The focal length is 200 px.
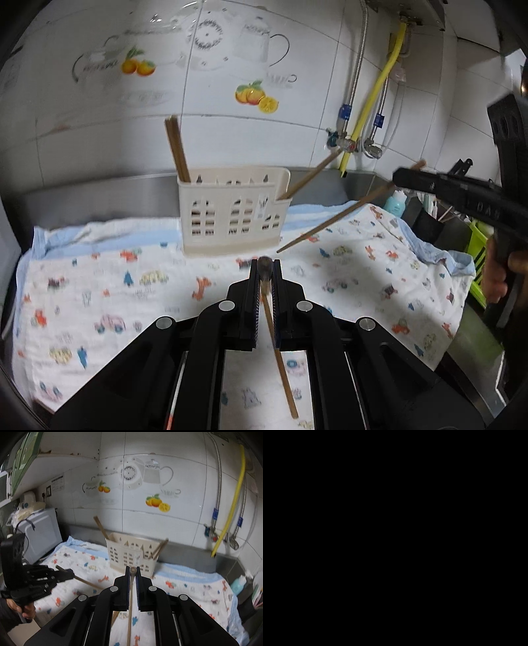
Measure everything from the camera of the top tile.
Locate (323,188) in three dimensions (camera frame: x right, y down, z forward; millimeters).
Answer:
(165, -75, 568)

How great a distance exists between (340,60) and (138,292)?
64.9cm

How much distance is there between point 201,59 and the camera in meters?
0.28

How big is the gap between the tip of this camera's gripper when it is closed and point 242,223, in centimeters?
21.2

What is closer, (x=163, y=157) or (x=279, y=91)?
(x=163, y=157)

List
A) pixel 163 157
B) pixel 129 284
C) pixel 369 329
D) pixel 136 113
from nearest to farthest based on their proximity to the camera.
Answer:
pixel 369 329
pixel 129 284
pixel 136 113
pixel 163 157

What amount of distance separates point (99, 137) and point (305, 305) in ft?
1.35

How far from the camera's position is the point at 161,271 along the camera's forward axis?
296 millimetres

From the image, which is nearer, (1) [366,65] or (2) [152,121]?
(2) [152,121]

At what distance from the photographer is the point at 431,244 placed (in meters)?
0.48

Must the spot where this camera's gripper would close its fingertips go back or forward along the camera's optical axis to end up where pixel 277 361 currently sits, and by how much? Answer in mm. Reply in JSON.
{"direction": "forward", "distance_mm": 81}

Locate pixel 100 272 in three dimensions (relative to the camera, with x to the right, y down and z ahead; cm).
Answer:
(-28.2, 9.9, 24.9)

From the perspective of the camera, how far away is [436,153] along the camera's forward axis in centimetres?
45.7

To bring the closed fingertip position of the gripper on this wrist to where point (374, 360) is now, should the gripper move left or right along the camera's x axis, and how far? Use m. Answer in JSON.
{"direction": "right", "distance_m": 0.035}

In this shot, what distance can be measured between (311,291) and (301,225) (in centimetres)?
19.6

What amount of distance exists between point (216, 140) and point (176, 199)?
0.471 feet

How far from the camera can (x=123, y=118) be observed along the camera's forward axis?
0.27m

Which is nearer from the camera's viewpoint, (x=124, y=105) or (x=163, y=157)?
(x=124, y=105)

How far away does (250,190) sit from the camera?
30.4cm

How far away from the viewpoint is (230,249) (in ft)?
1.18

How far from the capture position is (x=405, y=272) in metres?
0.39

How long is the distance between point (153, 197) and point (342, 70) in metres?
0.54

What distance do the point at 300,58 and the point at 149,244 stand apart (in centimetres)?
49.6

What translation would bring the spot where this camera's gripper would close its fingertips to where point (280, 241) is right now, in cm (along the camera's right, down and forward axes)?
(3.0, 2.3, 29.3)

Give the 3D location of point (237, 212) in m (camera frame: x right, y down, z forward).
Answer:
(-0.047, -0.003, 0.320)

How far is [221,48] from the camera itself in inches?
10.85

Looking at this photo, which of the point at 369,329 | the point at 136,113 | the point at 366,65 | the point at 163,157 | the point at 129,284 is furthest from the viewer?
the point at 366,65
